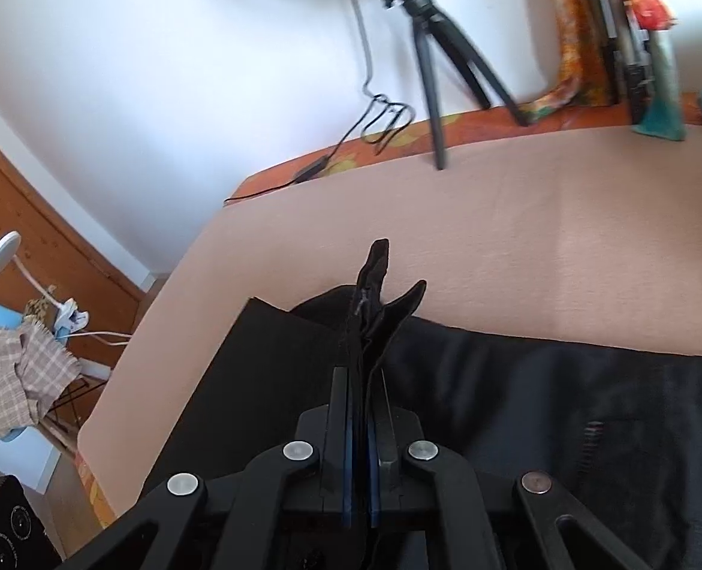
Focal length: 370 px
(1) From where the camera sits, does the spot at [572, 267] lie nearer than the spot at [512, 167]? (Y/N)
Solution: Y
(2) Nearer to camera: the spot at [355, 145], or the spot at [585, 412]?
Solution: the spot at [585, 412]
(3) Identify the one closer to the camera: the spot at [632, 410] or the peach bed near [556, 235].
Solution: the spot at [632, 410]
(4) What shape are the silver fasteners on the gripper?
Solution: They are round.
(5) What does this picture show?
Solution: A black gripper is pinching part of a piece of black fabric that lies on a flat surface with a peach-coloured cover, with tripod legs and a cable near the white wall behind it.
